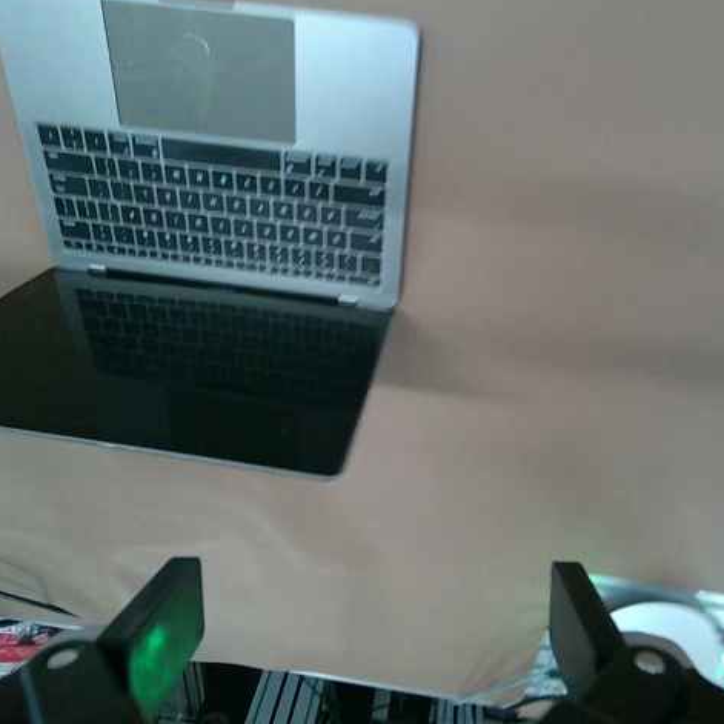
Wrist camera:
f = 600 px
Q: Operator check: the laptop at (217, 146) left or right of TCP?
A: Going by the photo, left.
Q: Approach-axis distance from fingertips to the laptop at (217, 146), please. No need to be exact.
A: Approx. 0.31 meters.
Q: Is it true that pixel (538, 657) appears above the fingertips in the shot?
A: No.
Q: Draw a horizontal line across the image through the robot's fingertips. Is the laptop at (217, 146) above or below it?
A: In the image, the laptop at (217, 146) is above the robot's fingertips.
